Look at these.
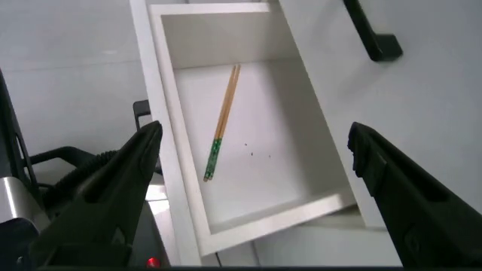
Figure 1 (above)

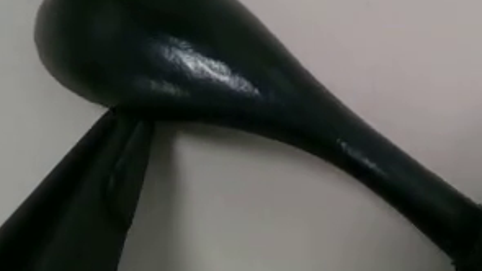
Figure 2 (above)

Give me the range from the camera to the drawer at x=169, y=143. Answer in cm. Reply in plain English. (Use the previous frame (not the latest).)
Roughly 24.4 centimeters.
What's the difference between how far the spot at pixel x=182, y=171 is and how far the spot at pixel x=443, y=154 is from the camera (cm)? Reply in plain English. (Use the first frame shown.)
It's 9.6 centimeters farther away.
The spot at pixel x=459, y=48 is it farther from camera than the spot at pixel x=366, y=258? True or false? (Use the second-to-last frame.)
False
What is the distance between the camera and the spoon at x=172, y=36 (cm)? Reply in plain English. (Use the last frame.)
10.8 centimeters.
